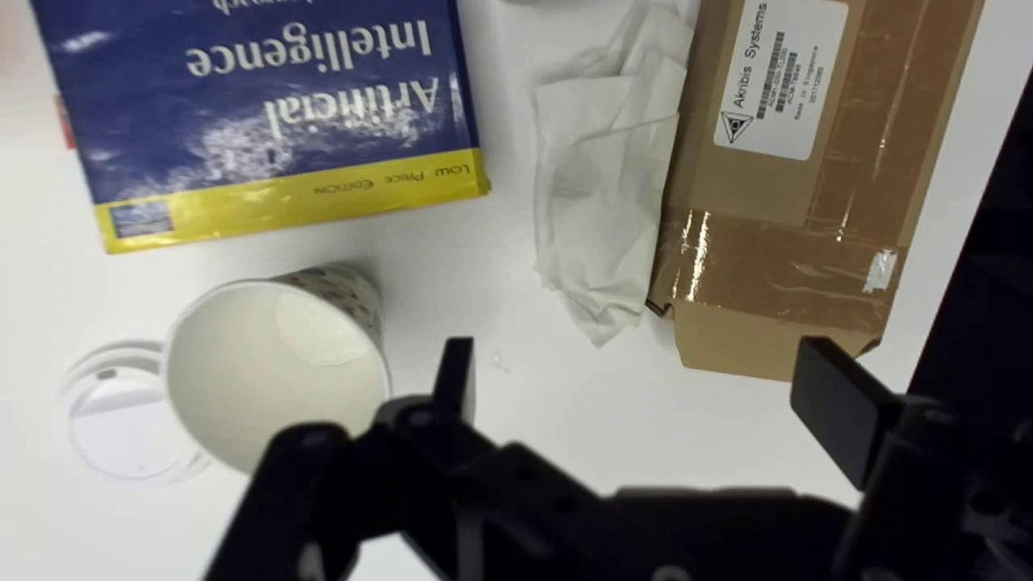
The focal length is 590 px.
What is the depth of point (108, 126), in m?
0.269
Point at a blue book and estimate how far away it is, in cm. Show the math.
Position in the image: (270, 114)
Endpoints: (71, 127), (465, 68)
Apparent size = √((465 - 71)² + (127 - 68)²) = 398 px
Actual size ≈ 18.0 cm
Depth = focal length · actual size / apparent size = 590 · 18.0 / 398 = 26.7 cm
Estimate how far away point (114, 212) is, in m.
0.277
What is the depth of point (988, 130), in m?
0.368
